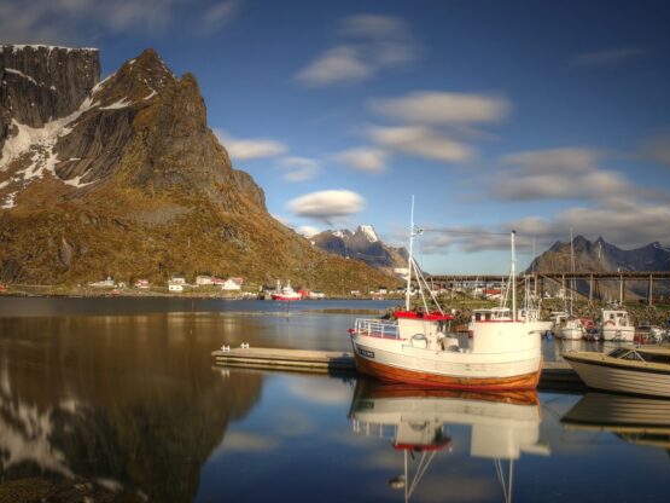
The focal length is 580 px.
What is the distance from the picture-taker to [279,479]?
65.6 feet

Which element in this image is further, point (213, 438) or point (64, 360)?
point (64, 360)

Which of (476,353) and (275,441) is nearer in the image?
(275,441)

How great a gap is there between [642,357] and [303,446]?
21031 mm

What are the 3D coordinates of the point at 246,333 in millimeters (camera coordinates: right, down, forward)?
(-11257, 10472, 74171)

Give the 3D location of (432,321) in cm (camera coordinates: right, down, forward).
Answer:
(604, 431, 3557)

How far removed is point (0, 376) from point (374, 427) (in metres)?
25.5

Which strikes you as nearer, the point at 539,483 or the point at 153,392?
the point at 539,483

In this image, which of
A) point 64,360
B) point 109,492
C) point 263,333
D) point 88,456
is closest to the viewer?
point 109,492

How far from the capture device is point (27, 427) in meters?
25.6

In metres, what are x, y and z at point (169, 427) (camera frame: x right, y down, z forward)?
(-7.42, 7.90, 26.09)

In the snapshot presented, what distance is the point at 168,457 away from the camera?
21.9 meters

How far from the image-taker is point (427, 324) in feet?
117

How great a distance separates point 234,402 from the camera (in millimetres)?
31971

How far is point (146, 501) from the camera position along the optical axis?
17.6m

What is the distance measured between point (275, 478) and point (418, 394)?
15.4m

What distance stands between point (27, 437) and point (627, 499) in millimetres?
22751

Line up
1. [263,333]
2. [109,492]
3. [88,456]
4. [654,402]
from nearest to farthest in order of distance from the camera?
[109,492] < [88,456] < [654,402] < [263,333]

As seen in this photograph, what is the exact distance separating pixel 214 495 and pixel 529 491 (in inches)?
406

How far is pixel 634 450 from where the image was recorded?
24.1 meters

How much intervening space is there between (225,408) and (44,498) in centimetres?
1349

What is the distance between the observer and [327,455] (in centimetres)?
2301

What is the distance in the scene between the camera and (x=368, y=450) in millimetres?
23846
